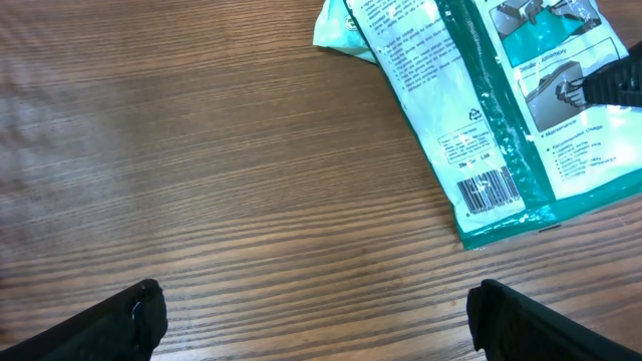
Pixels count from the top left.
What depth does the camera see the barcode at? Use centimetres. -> Somewhere near 23.6 cm.
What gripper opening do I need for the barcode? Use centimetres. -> 3.4 cm
